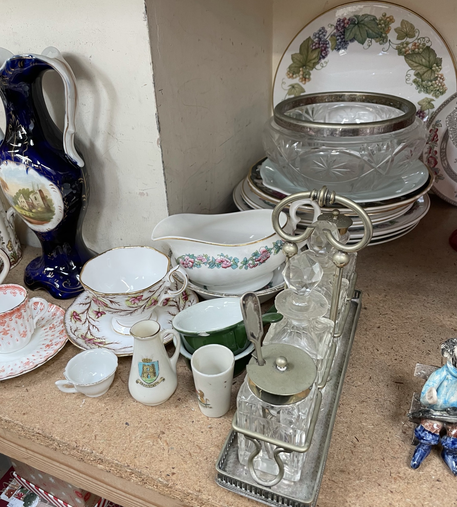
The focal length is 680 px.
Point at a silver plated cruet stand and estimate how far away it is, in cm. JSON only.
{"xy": [337, 280], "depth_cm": 58.4}
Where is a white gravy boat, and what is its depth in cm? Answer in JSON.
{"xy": [225, 248], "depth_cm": 69.3}
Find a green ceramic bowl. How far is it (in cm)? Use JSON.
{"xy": [215, 325], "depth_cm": 68.8}
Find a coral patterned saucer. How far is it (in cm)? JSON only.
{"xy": [101, 328], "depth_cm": 71.8}
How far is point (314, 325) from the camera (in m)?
0.593
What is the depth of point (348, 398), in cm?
63.3
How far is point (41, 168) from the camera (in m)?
0.703
